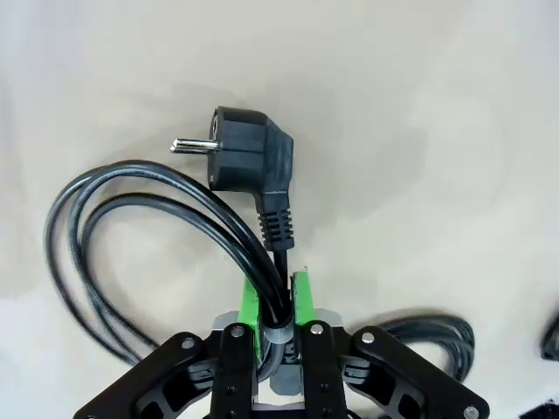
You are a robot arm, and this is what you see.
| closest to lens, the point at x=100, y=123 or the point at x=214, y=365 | point at x=214, y=365 |
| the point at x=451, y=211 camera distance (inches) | 7 |
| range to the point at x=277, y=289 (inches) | 5 |
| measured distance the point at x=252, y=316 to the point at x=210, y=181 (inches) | 2 |
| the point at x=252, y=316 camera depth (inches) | 5 |
